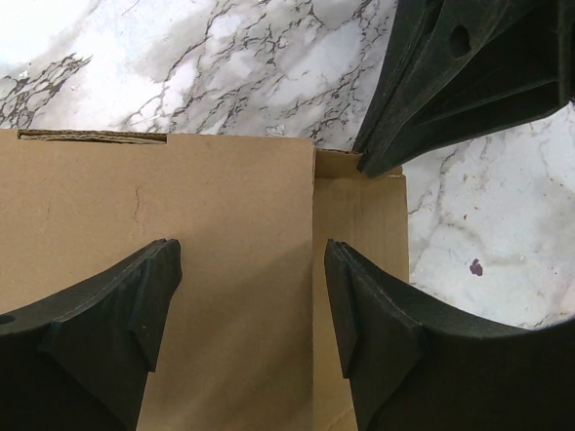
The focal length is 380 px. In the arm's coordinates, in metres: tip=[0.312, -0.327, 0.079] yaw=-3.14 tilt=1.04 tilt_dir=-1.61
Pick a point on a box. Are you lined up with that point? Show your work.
Box: pixel (51, 207)
Where the gripper would land if it went straight down: (248, 250)
Gap right in the picture ≈ -0.078 m
Gap up in the picture ≈ 0.016 m
Picture right, in the arm's axes = (cos(yaw), sin(yaw)) = (cos(-3.14), sin(-3.14)) = (-1.000, -0.002)
Picture up, in the arm's axes = (-sin(yaw), cos(yaw)) = (0.002, -1.000)
Move = gap right × picture right + gap up × picture up = -0.078 × (-1.000, -0.002) + 0.016 × (0.002, -1.000) = (0.078, -0.016) m
Target = tip + move = (0.312, -0.327) + (0.078, -0.016) = (0.390, -0.343) m
Length of the move = √(0.078² + (-0.016)²) = 0.080 m
Lined up (within 0.02 m)? 0.080 ≥ 0.02, so no
